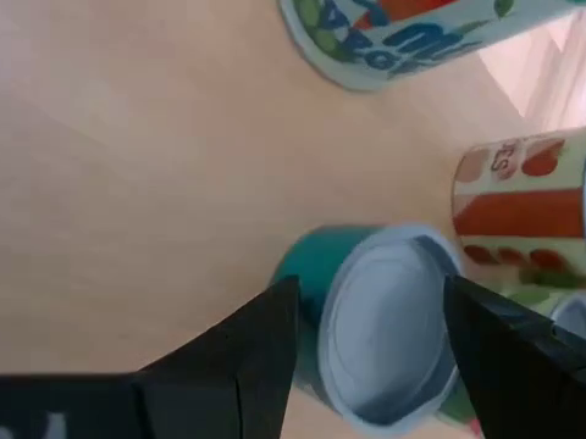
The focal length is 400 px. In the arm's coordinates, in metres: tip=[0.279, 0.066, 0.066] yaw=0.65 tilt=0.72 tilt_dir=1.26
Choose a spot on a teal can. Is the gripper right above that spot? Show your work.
Teal can: pixel (379, 335)
Spot straight below the gripper: (355, 285)
Gap right in the image ≈ 0.009 m
Gap up in the image ≈ -0.017 m
Image right, in the arm's axes = (cos(yaw), sin(yaw)) = (cos(0.65), sin(0.65)) = (0.796, 0.605)
Image up, in the arm's axes = (-sin(yaw), cos(yaw)) = (-0.605, 0.796)
Move = gap right · image right + gap up · image up = 0.009 · (0.796, 0.605) + (-0.017) · (-0.605, 0.796) = (0.017, -0.008) m
Target = tip + move = (0.279, 0.066) + (0.017, -0.008) = (0.296, 0.058) m
Distance to move = √(0.017² + (-0.008)²) = 0.019 m
Lined up (within 0.02 m)? 0.019 < 0.02, so yes
